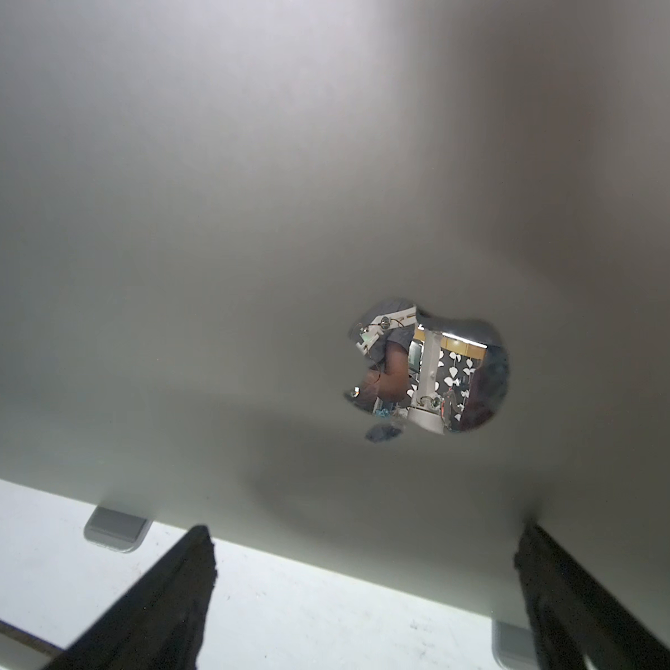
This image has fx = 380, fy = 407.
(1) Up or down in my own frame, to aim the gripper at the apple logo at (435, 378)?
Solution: up
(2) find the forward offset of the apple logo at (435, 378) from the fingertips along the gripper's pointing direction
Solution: about 0.007 m
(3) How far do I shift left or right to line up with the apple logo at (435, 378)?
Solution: right by 0.015 m
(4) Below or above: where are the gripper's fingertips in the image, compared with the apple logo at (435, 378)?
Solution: below
